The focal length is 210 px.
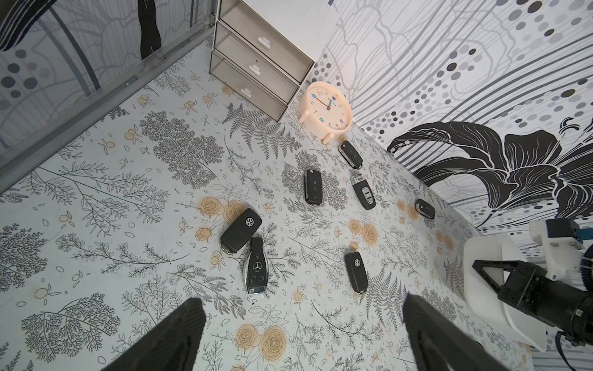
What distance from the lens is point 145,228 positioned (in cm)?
27.0

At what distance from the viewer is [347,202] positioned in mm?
449

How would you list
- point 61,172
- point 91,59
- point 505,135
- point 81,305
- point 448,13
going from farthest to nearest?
point 505,135
point 448,13
point 91,59
point 61,172
point 81,305

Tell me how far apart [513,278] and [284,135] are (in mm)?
436

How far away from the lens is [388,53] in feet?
1.441

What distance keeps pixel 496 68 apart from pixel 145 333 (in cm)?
68.7

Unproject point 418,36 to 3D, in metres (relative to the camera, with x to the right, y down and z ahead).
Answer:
(0.231, -0.274, 0.405)

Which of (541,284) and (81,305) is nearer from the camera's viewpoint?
(81,305)

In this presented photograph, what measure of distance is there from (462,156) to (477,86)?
177mm

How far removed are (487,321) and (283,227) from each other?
43.6 centimetres

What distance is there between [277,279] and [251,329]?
7.1cm

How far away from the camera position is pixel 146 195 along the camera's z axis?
28.2 centimetres

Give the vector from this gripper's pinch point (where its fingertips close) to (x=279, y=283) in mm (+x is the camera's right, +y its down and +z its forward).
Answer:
(-32, 91, 233)

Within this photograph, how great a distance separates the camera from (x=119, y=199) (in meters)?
0.267

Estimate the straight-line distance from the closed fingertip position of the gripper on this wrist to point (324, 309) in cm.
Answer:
29.2

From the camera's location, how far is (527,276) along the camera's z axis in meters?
0.300

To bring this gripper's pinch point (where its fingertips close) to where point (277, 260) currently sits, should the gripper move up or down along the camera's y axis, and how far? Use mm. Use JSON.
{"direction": "down", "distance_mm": 61}

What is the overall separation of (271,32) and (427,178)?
22.62 inches

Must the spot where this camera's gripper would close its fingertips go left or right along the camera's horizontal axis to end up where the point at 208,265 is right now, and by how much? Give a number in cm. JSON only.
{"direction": "left", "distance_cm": 12.8}

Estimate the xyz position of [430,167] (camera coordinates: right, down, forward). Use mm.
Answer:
(378, -53, 603)

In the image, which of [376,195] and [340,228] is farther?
[376,195]

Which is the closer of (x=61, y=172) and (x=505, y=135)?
(x=61, y=172)

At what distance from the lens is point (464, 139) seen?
0.516 meters

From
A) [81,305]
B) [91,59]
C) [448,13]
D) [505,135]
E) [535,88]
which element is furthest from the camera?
[505,135]

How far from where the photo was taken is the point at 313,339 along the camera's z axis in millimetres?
323

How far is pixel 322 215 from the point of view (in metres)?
0.408

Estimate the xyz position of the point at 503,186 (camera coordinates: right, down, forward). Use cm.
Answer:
(55.7, -0.2, 56.9)
